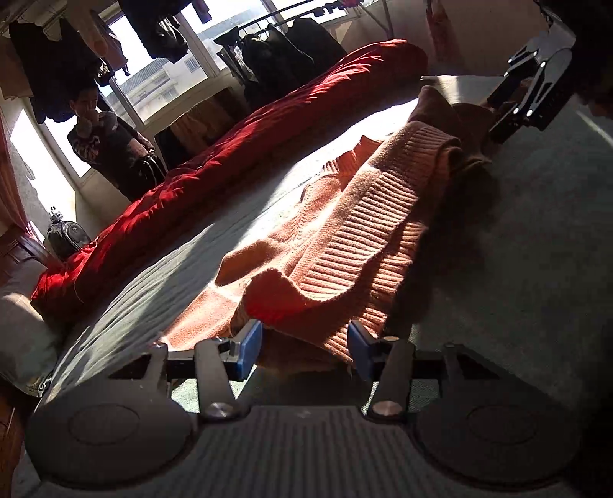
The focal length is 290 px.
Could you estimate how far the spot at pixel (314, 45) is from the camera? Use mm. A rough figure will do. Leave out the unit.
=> 1677
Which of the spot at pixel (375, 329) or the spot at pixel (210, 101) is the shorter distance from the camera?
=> spot at pixel (375, 329)
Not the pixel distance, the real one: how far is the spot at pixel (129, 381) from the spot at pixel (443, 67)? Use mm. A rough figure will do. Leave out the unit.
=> 2461
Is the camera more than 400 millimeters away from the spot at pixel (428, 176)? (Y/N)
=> N.
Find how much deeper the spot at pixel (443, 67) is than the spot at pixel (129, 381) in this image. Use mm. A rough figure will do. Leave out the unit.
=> 1587
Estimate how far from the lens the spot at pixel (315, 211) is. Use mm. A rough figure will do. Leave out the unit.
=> 430
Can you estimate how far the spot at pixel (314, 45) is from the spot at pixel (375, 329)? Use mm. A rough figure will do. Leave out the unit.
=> 2178
